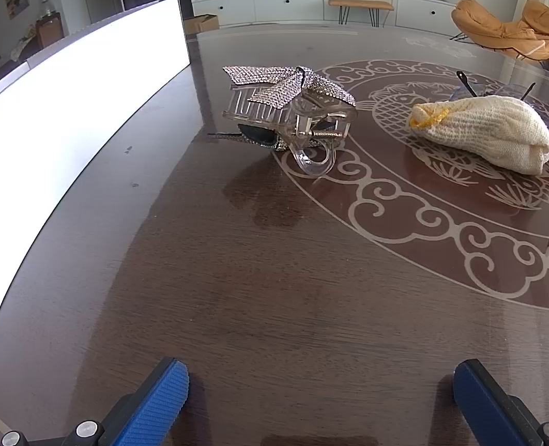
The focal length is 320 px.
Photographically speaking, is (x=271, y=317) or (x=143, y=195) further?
(x=143, y=195)

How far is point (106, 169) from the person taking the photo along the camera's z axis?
0.726 ft

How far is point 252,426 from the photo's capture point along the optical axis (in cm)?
9.5

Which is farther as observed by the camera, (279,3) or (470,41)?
(279,3)

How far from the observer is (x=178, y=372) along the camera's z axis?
9.8 cm

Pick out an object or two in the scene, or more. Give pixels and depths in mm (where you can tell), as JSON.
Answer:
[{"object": "cream knit pouch", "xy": [484, 130], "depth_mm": 163}, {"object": "white board", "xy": [31, 120]}, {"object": "rhinestone bow", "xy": [292, 112], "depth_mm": 157}, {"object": "dark glossy table", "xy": [274, 301], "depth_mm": 128}]

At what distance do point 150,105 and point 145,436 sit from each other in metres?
0.30

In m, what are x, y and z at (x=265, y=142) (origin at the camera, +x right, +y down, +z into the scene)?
(-0.006, -0.044, 0.171)

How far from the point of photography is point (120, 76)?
25.0cm

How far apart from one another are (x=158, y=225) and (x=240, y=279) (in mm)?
63

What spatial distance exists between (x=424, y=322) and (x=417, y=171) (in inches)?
3.92

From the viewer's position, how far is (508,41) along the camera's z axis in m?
1.21

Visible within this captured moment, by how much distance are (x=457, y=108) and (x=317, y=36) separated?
1.051ft

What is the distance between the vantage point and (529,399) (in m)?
0.08

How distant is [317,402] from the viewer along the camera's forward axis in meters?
0.10

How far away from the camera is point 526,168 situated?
0.16 m

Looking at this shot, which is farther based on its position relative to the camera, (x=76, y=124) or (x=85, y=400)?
(x=76, y=124)

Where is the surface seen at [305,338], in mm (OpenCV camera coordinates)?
(11, 44, 115)
